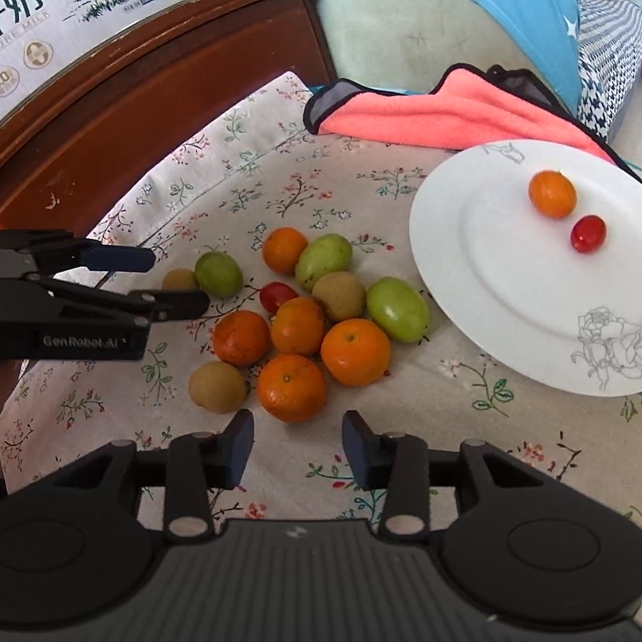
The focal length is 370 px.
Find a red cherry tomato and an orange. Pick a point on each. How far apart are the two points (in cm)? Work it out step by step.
Red cherry tomato: pixel (590, 232), depth ≈ 15.7 cm
Orange: pixel (291, 386), depth ≈ 16.3 cm
Gap in the image plane ≈ 19.2 cm
Depth gap = 16.3 - 15.7 = 0.6 cm
Distance = √(gap in the image plane² + depth gap²) = √(19.2² + 0.6²) = 19.2 cm
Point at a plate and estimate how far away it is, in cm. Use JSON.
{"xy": [606, 322], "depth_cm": 14.4}
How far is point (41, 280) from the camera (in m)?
0.154
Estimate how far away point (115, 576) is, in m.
0.041
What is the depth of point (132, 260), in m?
0.237
